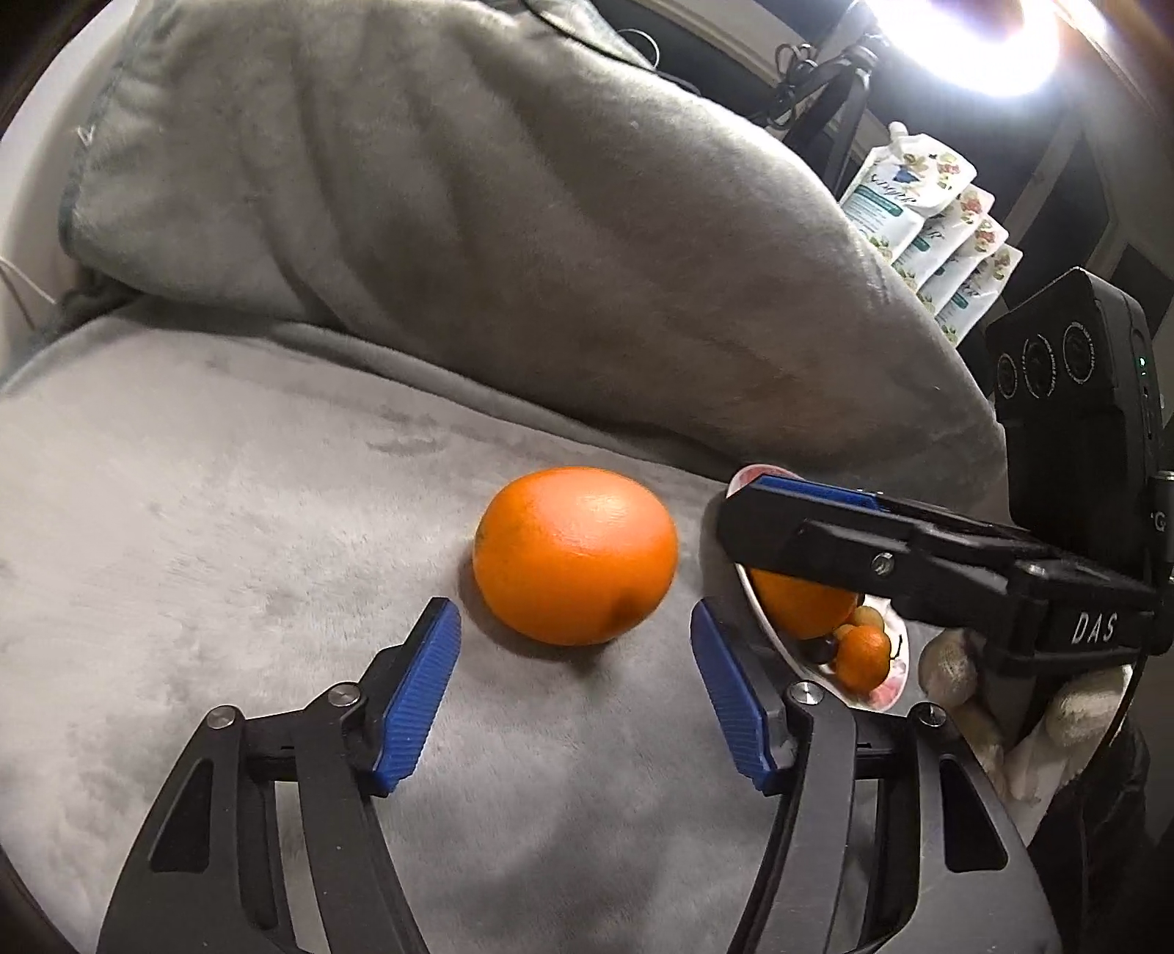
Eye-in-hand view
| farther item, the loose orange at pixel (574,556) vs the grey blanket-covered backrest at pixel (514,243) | grey blanket-covered backrest |
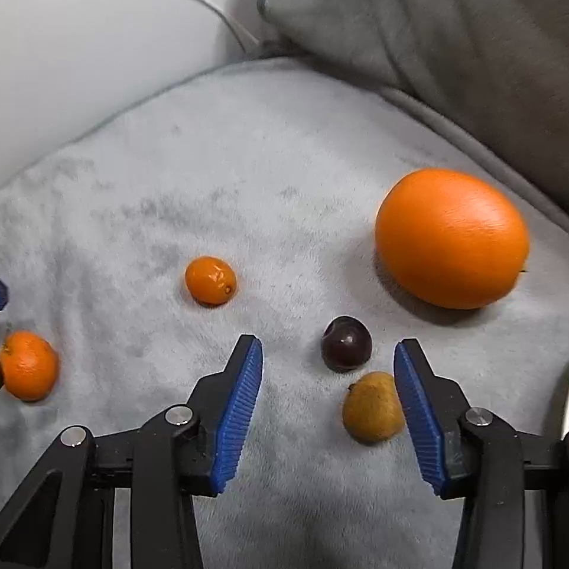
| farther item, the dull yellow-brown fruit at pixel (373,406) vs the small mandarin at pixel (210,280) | small mandarin |
